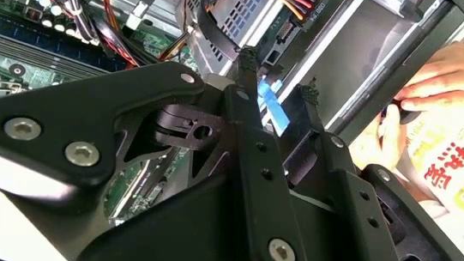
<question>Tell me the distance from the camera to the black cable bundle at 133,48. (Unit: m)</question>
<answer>approx. 0.252 m</answer>
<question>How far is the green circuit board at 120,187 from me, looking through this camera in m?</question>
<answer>approx. 0.335 m</answer>
